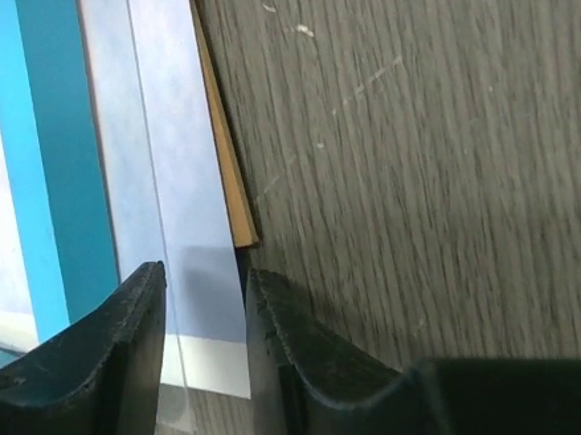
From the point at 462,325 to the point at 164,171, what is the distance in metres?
0.083

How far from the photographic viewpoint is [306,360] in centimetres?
8.6

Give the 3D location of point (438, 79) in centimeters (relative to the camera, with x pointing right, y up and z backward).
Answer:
(2.9, 2.7, -11.7)

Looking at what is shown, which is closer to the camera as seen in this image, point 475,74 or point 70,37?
point 475,74

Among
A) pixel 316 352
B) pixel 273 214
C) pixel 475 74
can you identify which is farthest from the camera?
pixel 273 214

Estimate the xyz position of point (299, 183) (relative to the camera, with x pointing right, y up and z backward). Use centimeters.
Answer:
(0.2, 0.8, -14.0)

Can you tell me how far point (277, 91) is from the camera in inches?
5.40

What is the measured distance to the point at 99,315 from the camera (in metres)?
0.103

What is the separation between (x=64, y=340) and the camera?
90 millimetres

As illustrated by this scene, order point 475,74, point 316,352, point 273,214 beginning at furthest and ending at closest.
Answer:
point 273,214 → point 475,74 → point 316,352

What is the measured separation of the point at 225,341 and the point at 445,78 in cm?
8.9

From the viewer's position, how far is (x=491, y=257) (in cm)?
11.9

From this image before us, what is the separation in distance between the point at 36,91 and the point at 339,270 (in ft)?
0.304

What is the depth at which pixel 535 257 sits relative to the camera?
11.5cm

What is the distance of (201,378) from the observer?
16.9 cm

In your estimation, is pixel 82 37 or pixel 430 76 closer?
pixel 430 76

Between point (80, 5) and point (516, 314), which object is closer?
point (516, 314)

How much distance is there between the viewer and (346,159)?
0.132 m

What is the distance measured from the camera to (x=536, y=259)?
115 mm

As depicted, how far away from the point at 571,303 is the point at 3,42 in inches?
5.90

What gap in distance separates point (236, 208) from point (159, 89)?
0.038 metres

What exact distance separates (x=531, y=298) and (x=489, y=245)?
1.3 cm

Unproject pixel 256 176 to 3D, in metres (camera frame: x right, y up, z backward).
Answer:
(-0.009, 0.010, -0.147)
